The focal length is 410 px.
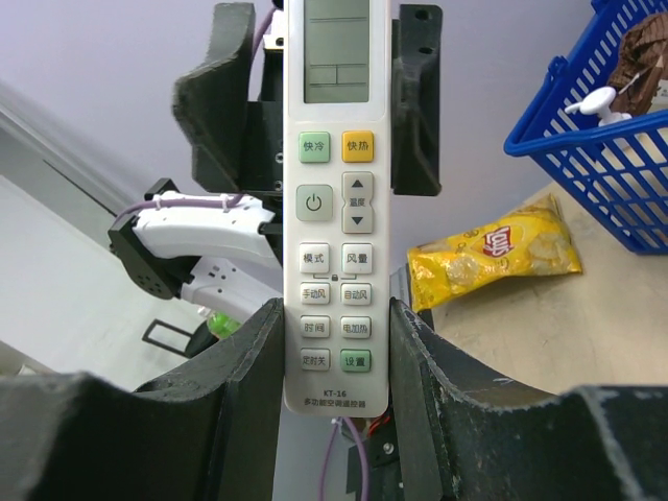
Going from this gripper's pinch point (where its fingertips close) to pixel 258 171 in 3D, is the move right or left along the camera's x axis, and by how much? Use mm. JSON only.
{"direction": "left", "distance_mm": 41}

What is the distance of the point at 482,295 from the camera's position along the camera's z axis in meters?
0.61

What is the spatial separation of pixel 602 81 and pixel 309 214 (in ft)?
1.58

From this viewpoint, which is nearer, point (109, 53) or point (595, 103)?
point (595, 103)

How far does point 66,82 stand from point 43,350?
2.24 meters

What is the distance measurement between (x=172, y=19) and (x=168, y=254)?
14.42 inches

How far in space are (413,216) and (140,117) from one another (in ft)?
1.63

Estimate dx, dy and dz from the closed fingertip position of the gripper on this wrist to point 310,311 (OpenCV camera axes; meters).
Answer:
(-0.009, 0.000, -0.016)

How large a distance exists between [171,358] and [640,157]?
2878 millimetres

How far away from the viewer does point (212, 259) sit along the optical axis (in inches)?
19.99

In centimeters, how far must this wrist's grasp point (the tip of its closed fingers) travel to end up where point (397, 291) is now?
64.6

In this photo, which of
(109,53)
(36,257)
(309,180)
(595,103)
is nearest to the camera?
(309,180)

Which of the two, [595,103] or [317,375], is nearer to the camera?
[317,375]

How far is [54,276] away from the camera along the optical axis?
2540 mm

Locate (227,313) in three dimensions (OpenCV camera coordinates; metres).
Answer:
(-0.146, 0.072, 0.519)

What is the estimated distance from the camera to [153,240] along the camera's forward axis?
1.432 ft

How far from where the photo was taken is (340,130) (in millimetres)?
130

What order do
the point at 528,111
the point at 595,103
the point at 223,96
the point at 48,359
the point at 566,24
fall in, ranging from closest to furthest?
1. the point at 223,96
2. the point at 595,103
3. the point at 528,111
4. the point at 566,24
5. the point at 48,359

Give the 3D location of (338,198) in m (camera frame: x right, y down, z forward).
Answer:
(-0.001, -0.018, 0.131)

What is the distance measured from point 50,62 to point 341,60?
724 millimetres

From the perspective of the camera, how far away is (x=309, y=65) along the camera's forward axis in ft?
0.42

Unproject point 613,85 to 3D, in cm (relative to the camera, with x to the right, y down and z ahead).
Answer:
(28.7, -18.2, 42.9)

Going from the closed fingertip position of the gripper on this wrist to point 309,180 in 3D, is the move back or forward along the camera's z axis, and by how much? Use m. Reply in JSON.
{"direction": "back", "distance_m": 0.019}

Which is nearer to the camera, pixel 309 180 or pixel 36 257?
pixel 309 180

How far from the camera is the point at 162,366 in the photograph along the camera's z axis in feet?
8.75

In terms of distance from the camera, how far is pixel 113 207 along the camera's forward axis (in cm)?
77.6

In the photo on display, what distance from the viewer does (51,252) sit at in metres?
2.60
